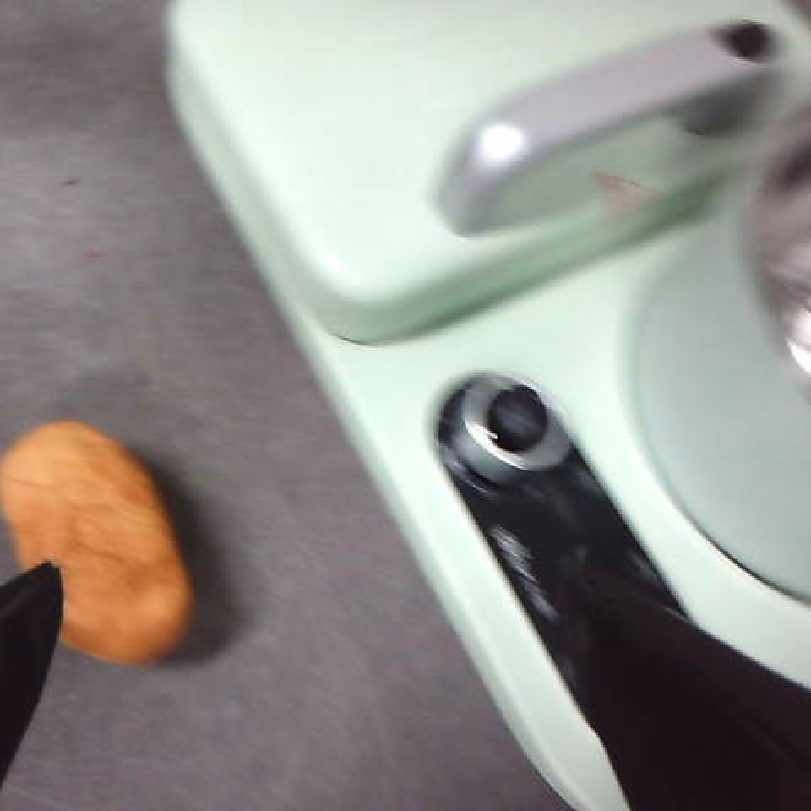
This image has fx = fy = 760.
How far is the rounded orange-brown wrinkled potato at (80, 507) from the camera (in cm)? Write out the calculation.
True span ~ 9.1 cm
Edges: (45, 423), (145, 661)
Apparent span = sqrt((145 - 45)**2 + (661 - 423)**2) = 258 px
Depth = focal length * true span / apparent span = 760 * 9.1 / 258 = 26.8 cm
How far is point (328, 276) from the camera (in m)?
0.261
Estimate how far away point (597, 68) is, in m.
0.250
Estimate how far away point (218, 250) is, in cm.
35.8
